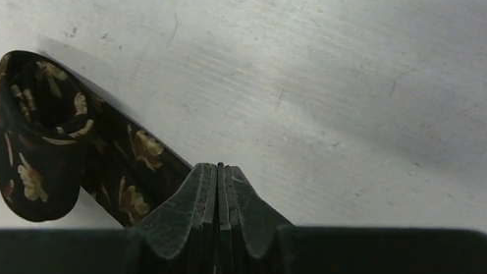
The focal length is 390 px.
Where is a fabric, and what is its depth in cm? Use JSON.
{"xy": [56, 140], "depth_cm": 19.8}
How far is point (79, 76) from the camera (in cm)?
24.8
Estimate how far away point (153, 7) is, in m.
0.211
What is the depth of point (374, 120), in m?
0.182
